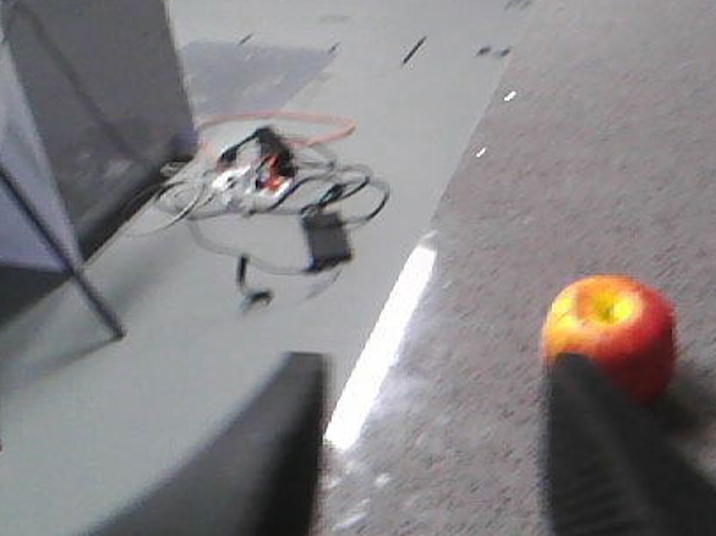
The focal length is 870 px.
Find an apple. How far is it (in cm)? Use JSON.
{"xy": [612, 320], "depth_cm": 46.0}
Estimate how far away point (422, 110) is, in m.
2.806
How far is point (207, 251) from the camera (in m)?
2.166
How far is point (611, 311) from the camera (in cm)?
46.4
